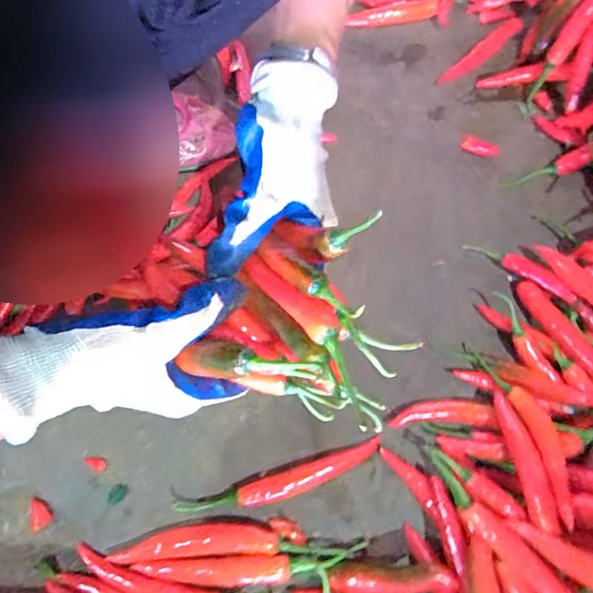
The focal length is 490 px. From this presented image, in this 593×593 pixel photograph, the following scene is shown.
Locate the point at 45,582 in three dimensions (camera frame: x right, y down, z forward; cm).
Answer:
(-20.9, 23.7, 41.5)

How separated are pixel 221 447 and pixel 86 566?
0.144 metres

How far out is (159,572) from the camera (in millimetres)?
415

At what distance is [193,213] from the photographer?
53.3cm

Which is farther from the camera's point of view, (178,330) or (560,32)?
(560,32)

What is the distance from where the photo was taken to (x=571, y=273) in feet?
1.574

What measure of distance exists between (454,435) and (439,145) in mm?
321

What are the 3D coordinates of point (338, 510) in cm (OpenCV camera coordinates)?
(3.7, 19.0, 44.1)

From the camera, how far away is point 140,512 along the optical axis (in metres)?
0.438

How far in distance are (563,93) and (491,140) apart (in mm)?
104

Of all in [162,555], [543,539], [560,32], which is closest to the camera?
[543,539]

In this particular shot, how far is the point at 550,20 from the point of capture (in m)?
0.584

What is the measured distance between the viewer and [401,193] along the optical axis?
0.537m

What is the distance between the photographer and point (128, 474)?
1.483ft

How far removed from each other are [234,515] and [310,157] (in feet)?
1.015

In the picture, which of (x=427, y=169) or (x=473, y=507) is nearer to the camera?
(x=473, y=507)

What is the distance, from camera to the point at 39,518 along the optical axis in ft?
1.424

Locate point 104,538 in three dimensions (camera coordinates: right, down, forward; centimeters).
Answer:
(-16.5, 20.8, 43.0)

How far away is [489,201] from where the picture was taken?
54.4 cm

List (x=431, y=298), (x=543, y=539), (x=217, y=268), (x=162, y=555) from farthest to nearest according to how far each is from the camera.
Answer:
(x=431, y=298) → (x=162, y=555) → (x=543, y=539) → (x=217, y=268)

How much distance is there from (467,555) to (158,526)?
257 millimetres

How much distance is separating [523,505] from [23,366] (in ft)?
1.215

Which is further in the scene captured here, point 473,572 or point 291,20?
point 473,572
